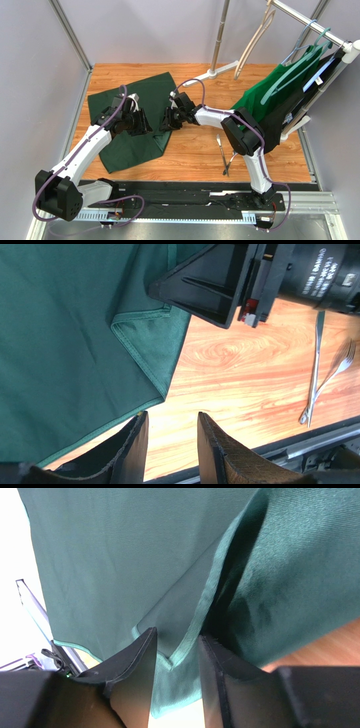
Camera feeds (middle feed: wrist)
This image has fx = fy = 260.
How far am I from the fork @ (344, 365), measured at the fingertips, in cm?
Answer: 42.9 cm
